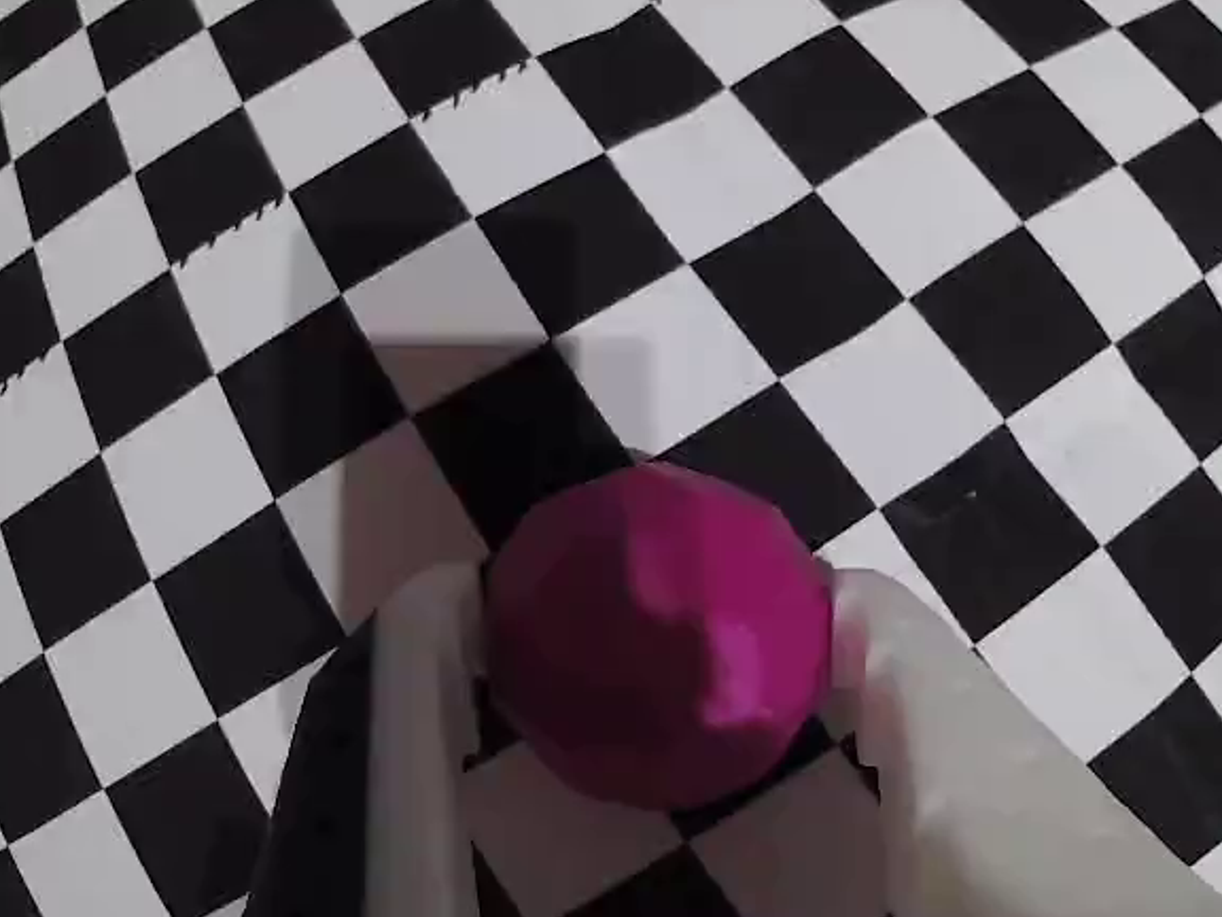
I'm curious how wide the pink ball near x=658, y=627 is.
Roughly 3.5 centimetres

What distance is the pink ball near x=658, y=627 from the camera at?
Roughly 10.9 centimetres

